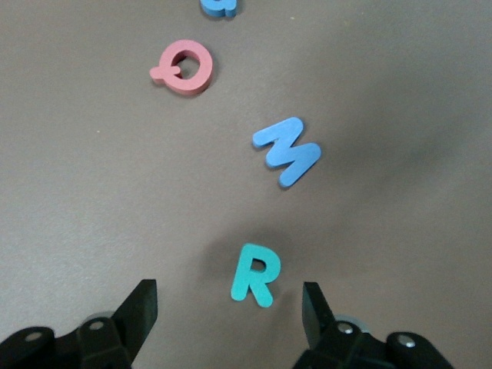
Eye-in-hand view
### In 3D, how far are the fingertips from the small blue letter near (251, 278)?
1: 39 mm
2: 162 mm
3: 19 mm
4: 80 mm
3: 19 mm

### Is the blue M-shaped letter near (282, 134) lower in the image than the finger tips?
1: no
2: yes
1: no

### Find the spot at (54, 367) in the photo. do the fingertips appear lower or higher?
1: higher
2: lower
1: higher

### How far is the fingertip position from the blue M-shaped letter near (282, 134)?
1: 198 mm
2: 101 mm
2: 101 mm

